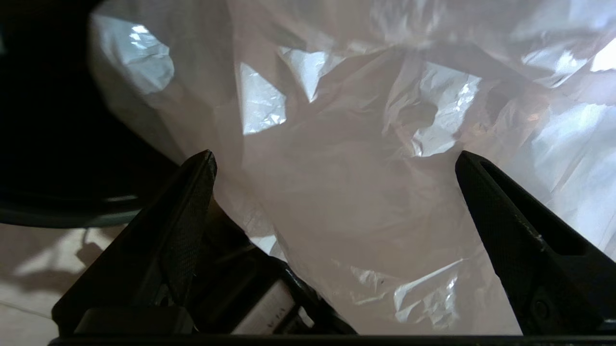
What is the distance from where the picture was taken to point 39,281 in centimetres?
43.1

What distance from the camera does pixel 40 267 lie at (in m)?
0.425

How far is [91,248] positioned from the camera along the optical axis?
46.8 cm

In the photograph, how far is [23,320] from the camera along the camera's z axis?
0.434 m

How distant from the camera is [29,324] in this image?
442 mm

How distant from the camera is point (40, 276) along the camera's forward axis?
16.90 inches
